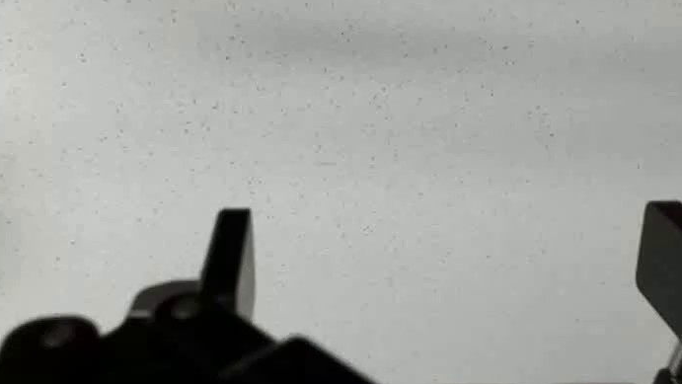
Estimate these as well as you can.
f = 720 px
How far is the spot at pixel (376, 204) from where the picture was taken? Give it in inches.
23.9 inches.
the depth at the spot at pixel (381, 55)? Give it in inches.
21.1 inches.
In terms of distance from the camera, does the spot at pixel (23, 8) exceed the spot at pixel (659, 60)? (yes/no)
No.
How far does the spot at pixel (102, 126) lie from the point of view of this shot? Give it in inches.
20.7 inches.
